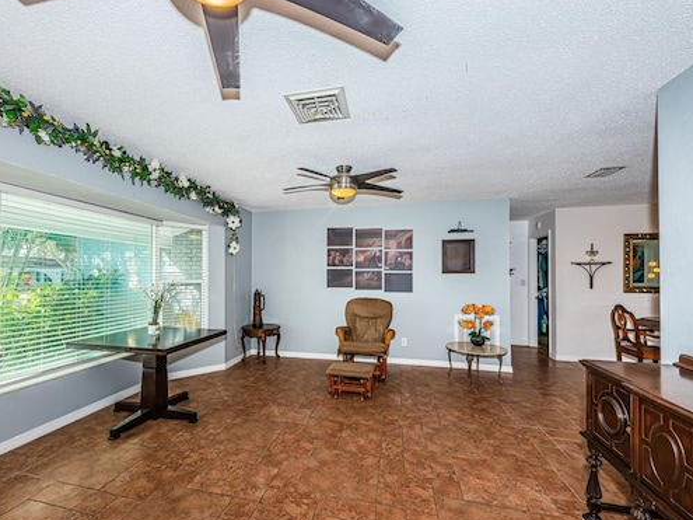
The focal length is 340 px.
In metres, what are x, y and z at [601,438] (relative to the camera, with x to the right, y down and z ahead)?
(1.30, 0.93, 1.88)

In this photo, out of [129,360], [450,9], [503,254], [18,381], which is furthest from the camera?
[503,254]

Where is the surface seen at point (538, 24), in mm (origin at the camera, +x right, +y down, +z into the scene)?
(787, -984, 1560)

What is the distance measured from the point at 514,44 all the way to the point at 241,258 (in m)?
4.45

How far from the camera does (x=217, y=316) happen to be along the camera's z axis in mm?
4614

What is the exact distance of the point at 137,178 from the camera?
3102mm

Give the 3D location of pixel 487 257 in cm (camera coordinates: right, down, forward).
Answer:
(199, -2, 515)

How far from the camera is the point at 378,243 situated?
5.38 metres

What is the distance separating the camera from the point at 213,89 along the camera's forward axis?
1929mm

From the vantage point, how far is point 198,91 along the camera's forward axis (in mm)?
1945

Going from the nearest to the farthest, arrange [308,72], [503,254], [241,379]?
1. [308,72]
2. [241,379]
3. [503,254]

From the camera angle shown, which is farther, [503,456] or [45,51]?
[503,456]

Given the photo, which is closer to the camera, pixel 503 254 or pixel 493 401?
pixel 493 401

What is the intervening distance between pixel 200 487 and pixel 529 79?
3.08 metres

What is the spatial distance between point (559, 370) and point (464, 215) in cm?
260

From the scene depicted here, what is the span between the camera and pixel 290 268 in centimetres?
557

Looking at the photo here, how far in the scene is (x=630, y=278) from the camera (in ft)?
18.6

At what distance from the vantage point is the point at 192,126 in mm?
2412

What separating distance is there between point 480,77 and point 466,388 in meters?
3.43

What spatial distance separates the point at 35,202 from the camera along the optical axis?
2.66 m

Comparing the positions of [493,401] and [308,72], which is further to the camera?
[493,401]

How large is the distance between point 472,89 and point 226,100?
4.78 feet

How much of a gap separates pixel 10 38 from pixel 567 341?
699cm
